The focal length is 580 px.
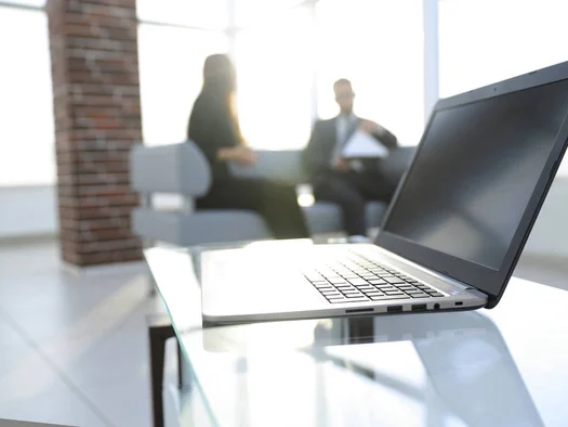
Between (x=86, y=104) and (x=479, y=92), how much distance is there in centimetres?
323

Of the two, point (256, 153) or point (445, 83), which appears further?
point (445, 83)

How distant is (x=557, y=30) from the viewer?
130 inches

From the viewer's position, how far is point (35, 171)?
5.91 meters

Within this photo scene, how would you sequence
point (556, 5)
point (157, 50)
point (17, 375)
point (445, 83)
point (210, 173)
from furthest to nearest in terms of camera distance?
point (157, 50)
point (445, 83)
point (556, 5)
point (210, 173)
point (17, 375)

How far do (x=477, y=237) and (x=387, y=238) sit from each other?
0.32 meters

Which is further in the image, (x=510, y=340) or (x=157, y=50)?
(x=157, y=50)

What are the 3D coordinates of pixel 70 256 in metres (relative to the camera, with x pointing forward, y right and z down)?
(3.88, -1.40, 0.28)

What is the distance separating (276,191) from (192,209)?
393mm

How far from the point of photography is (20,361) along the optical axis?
2065 mm

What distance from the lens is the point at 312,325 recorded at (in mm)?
644

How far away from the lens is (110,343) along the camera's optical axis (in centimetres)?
224

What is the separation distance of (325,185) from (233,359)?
249 centimetres

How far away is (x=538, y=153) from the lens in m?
0.65

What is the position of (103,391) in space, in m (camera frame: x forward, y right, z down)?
(1.75, -0.54, 0.53)

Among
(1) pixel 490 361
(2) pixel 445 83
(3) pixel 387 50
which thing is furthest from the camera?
(3) pixel 387 50

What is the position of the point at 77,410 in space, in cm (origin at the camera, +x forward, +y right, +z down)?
(162, -57, 54)

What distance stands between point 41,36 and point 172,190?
4043 mm

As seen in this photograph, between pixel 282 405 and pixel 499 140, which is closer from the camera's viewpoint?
pixel 282 405

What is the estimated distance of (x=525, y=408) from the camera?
42 cm

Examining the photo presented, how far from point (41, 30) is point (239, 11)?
2.19 m

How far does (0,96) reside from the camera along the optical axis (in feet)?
18.6

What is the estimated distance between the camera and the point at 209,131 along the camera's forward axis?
2.70 meters
